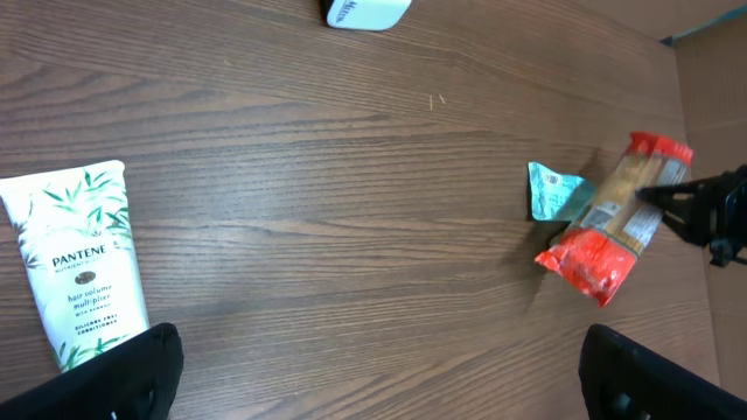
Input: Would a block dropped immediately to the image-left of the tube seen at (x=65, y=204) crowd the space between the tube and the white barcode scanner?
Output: No
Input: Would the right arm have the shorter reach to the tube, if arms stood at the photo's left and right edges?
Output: No
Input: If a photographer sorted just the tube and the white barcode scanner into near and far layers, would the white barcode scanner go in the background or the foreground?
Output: The background
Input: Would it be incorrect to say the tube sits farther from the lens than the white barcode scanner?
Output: Yes
